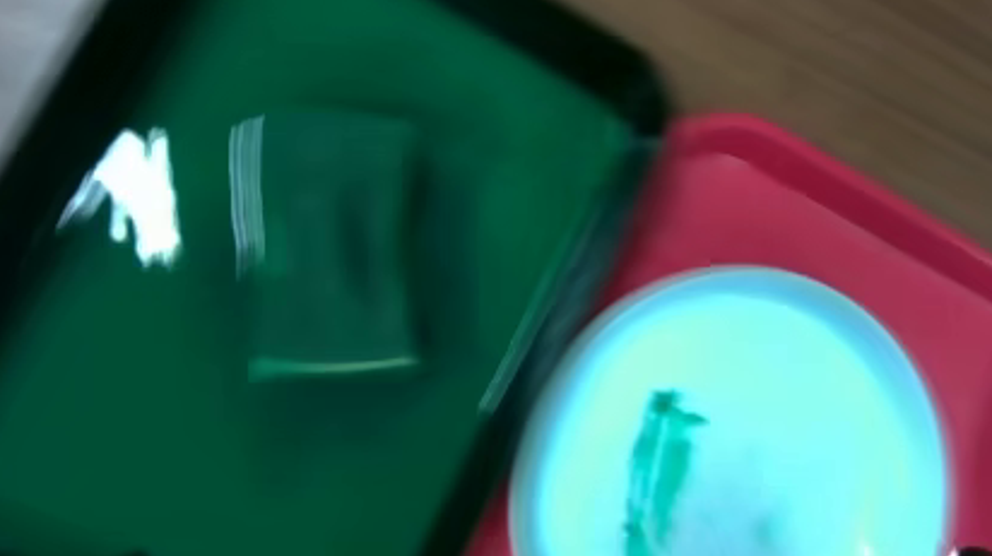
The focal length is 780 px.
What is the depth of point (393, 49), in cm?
29.9
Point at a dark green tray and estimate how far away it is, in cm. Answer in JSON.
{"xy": [61, 439], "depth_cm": 27.0}
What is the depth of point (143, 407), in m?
0.276
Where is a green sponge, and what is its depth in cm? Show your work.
Pixel: (323, 162)
Edge pixels: (322, 109), (325, 373)
Apparent size = √((325 − 322)² + (373 − 109)²) = 264 px
Real size ≈ 9.4 cm
Distance from the camera = focal length × real size ÷ apparent size = 780 × 9.4 ÷ 264 = 27.8 cm
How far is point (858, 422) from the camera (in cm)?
33.5
